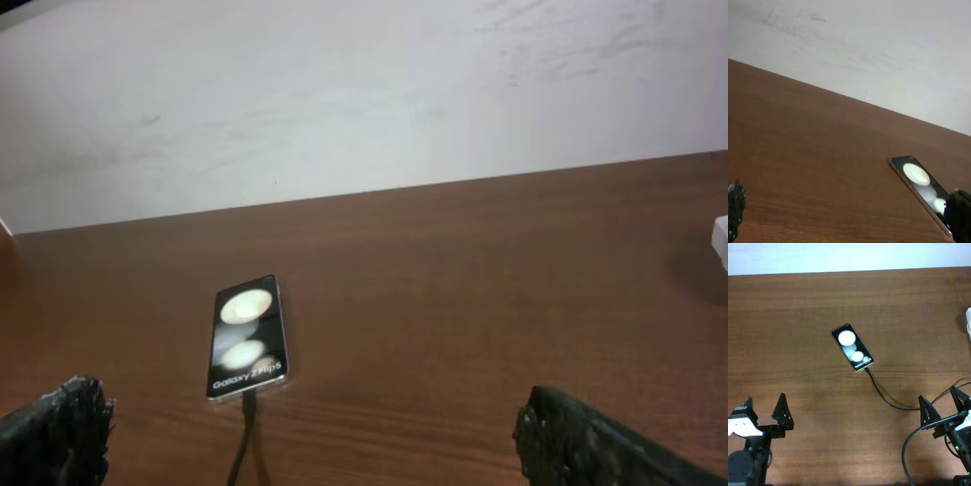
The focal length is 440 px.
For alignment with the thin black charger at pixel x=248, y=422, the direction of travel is left.
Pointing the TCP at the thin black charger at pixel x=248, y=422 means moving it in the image down.
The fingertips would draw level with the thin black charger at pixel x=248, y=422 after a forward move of 17.2 cm.
